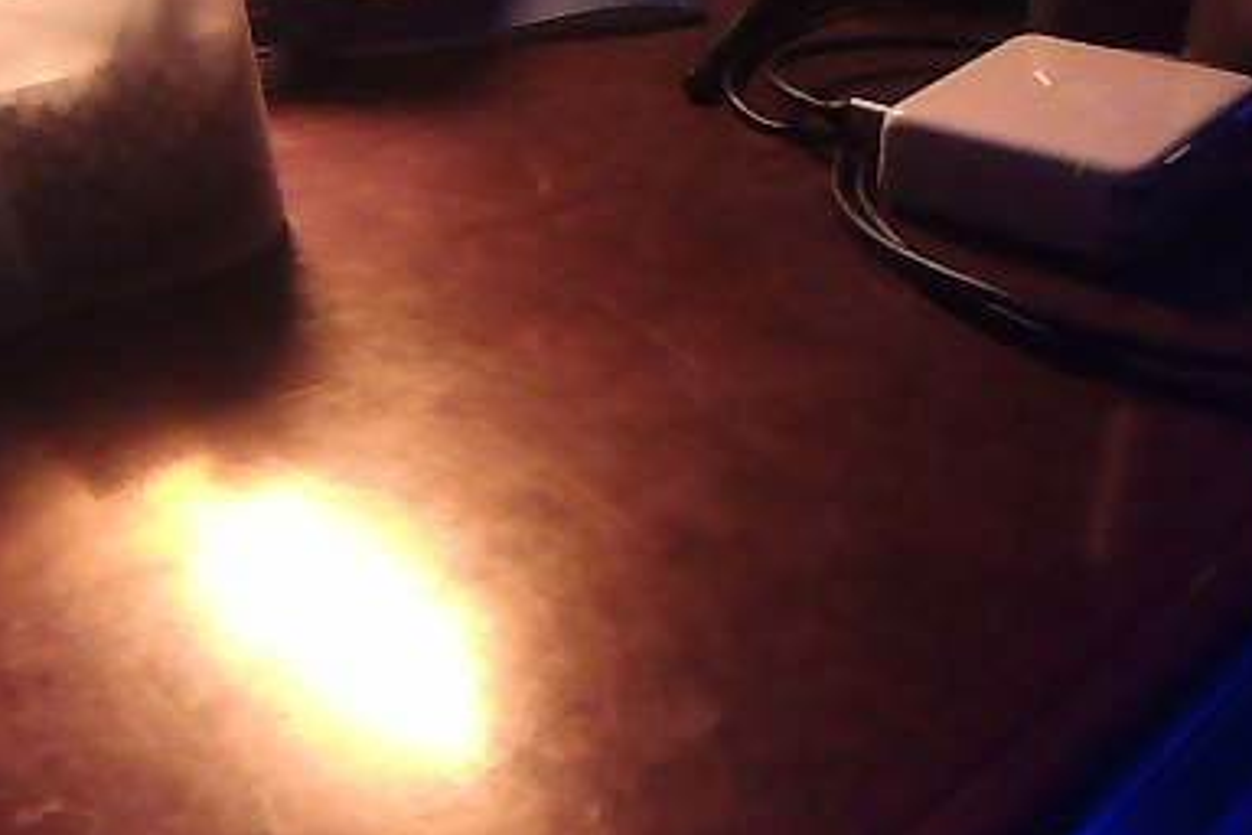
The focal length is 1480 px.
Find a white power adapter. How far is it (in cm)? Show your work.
Position in the image: (1074, 148)
Endpoints: (899, 104), (1217, 178)
Size in pixels = √((1217 − 899)² + (178 − 104)²) = 326 px
Real size ≈ 8.7 cm
Depth = focal length × real size ÷ size in pixels = 1480 × 8.7 ÷ 326 = 39.5 cm
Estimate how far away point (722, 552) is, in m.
0.31
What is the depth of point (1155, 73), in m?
0.42
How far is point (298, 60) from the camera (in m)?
0.55
